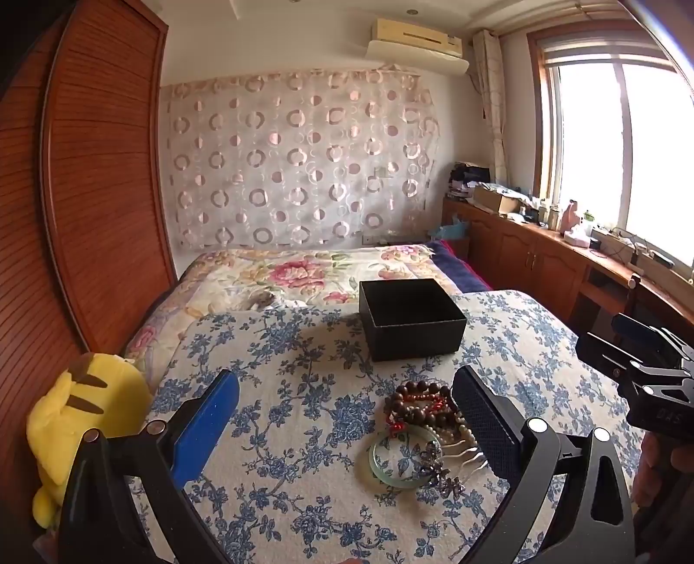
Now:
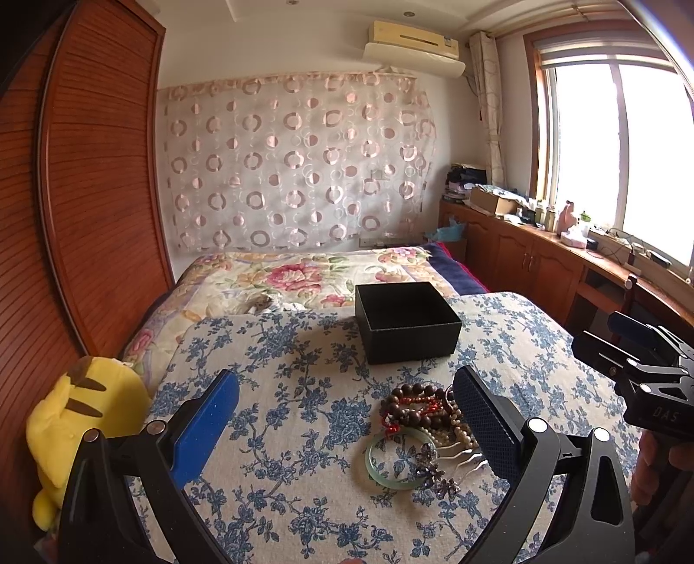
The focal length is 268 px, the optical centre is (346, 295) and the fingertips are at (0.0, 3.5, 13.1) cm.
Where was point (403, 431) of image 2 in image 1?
[407, 429]
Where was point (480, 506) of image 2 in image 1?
[484, 506]
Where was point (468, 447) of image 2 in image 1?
[473, 446]
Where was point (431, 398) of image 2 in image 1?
[436, 395]
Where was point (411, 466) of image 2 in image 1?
[416, 464]
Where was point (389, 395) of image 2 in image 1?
[393, 392]
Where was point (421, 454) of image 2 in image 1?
[426, 452]
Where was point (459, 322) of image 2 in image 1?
[463, 319]
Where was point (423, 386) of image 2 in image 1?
[428, 384]
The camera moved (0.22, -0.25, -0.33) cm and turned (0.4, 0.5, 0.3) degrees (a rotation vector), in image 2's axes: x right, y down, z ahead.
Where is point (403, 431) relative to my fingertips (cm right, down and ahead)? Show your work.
Match in image 1: (407, 429)
Lens distortion: too large to triangulate
Depth by eye ≈ 24.5 cm
Right of the camera ≈ 5.8 cm
Down from the camera ≈ 14.0 cm
Offset = (right, down, depth) - fingertips = (5.8, 14.0, 24.5) - (0.0, 3.5, 13.1) = (5.8, 10.5, 11.4) cm
Would the fingertips close on that exact spot? no
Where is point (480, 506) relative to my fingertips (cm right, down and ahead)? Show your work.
Match in image 1: (484, 506)
Lens distortion: too large to triangulate
Depth by eye ≈ 16.1 cm
Right of the camera ≈ 12.1 cm
Down from the camera ≈ 19.1 cm
Offset = (right, down, depth) - fingertips = (12.1, 19.1, 16.1) - (0.0, 3.5, 13.1) = (12.1, 15.6, 3.0) cm
Would the fingertips close on that exact spot? no
